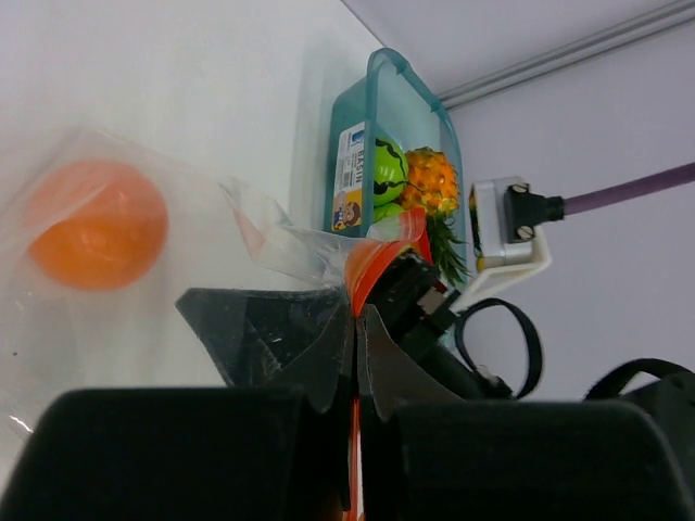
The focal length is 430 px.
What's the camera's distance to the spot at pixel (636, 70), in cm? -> 66.9 centimetres
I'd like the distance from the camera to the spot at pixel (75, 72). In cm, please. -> 29.8 centimetres
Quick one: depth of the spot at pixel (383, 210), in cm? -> 51.3 centimetres
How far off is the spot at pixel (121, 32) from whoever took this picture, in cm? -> 32.9 centimetres
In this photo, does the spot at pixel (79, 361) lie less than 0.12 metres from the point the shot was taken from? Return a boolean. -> false
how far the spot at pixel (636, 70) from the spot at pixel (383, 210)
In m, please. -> 0.507 metres
